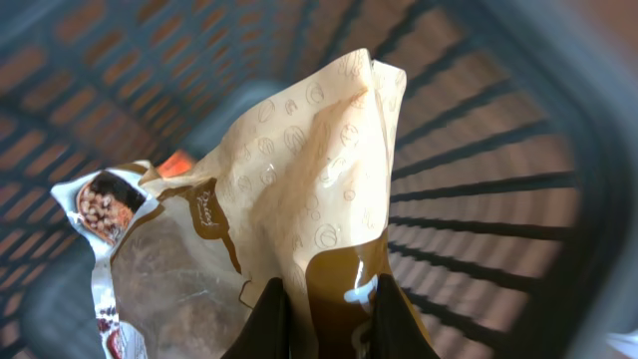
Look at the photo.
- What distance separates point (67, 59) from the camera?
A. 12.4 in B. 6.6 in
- B. 6.6 in
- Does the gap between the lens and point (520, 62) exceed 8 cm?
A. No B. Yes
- B. Yes
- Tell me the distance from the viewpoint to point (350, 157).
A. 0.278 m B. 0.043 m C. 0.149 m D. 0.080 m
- D. 0.080 m
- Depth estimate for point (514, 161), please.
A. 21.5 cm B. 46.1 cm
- A. 21.5 cm
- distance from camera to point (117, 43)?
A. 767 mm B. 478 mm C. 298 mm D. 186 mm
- D. 186 mm
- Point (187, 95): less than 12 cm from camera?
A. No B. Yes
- A. No
